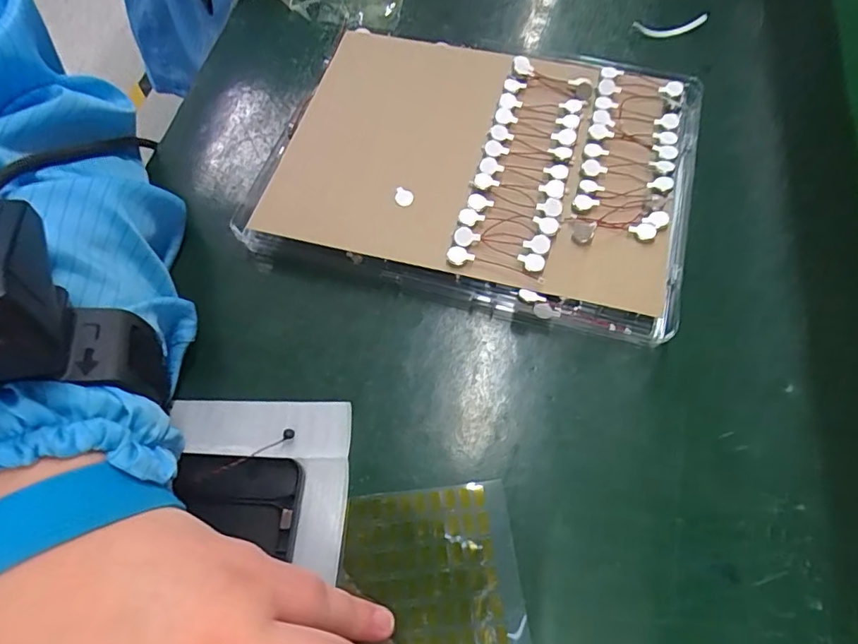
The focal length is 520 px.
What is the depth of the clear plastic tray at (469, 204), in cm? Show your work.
Opposite edges: (273, 145), (688, 225)
Real span ~ 22.6 cm
Apparent span = sqrt((688 - 273)**2 + (225 - 145)**2) = 423 px
Distance = focal length * real span / apparent span = 520 * 22.6 / 423 = 27.8 cm
